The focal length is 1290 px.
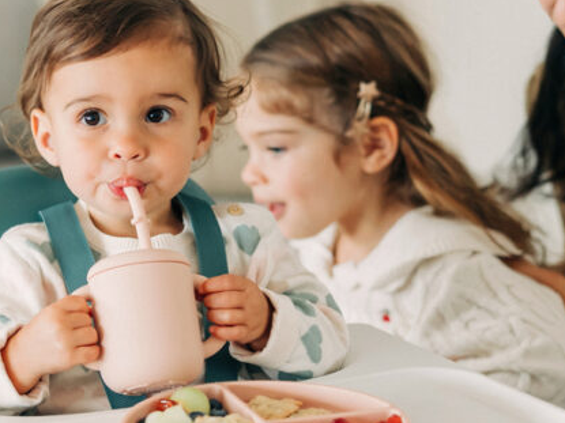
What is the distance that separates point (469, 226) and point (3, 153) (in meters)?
1.59

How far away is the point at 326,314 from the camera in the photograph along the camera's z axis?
3.48ft

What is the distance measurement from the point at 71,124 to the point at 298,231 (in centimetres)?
72

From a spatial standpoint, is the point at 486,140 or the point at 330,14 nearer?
the point at 330,14

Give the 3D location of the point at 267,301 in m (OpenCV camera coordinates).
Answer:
(-0.01, 0.07, 1.01)

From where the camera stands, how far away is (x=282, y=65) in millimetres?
1694

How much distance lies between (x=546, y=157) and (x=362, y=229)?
0.25 m

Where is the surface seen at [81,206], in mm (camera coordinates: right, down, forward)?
(-176, -5, 1116)

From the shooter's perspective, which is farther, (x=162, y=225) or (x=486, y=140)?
(x=486, y=140)

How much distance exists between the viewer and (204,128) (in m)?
1.09

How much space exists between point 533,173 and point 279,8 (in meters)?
1.32

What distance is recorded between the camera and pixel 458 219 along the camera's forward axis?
154cm

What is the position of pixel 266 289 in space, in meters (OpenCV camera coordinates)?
(-0.01, 0.07, 1.10)

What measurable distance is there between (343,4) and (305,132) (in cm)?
23

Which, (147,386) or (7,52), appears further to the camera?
(7,52)

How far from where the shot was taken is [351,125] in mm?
1645

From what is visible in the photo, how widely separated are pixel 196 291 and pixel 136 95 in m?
0.16

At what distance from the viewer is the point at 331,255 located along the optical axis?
1.70 meters

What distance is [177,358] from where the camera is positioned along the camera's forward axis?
0.85m

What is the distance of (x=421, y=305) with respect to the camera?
146cm

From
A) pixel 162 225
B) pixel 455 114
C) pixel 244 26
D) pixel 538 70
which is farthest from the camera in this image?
pixel 455 114

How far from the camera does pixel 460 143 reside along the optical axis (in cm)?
362

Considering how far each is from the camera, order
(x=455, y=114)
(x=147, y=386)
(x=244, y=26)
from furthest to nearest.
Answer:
(x=455, y=114) → (x=244, y=26) → (x=147, y=386)
